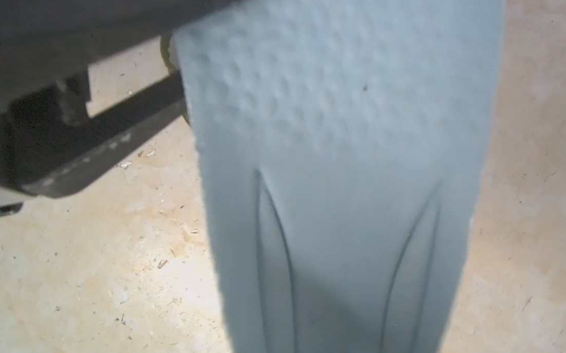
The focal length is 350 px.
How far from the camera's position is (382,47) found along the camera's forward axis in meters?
0.063

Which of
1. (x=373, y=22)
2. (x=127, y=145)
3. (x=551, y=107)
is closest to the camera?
(x=373, y=22)

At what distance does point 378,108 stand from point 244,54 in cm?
2.7

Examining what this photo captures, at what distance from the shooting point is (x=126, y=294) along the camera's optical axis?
11.55 inches

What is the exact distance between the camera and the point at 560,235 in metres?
0.214

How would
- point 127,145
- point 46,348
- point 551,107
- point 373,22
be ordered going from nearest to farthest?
point 373,22 < point 127,145 < point 551,107 < point 46,348

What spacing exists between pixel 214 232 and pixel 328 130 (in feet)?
0.094

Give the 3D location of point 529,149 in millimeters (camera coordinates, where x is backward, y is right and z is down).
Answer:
(-218, 173, -17)

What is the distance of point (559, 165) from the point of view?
213 millimetres

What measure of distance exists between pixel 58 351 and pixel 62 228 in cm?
8.7

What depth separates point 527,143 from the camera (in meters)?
0.218

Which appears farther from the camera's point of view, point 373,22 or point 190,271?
point 190,271

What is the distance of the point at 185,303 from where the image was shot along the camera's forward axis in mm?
282

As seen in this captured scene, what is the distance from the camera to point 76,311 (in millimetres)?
303

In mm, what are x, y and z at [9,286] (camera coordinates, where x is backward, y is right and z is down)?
(-317, -210, 79)

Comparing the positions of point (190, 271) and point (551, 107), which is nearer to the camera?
point (551, 107)

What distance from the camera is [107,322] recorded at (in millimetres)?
297

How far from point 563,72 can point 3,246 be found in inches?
17.38

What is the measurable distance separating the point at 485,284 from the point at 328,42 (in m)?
0.230

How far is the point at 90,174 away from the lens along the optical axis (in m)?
0.112

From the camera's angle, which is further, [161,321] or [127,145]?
[161,321]

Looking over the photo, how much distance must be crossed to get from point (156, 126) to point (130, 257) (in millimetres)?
210

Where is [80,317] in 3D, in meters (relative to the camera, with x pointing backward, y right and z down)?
(-0.302, -0.151, 0.100)
